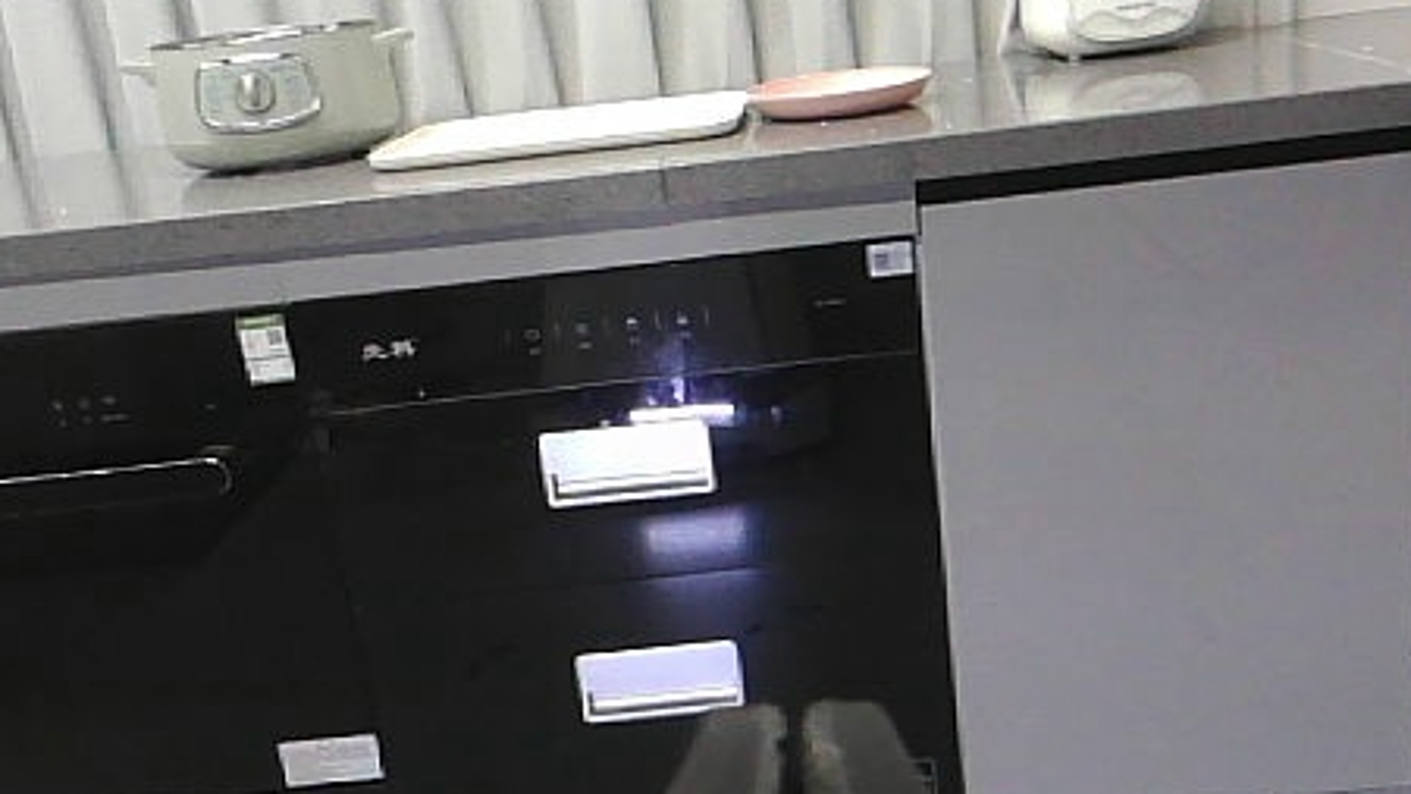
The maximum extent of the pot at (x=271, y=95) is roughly 0.24 metres.
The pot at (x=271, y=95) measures 0.13 metres across.
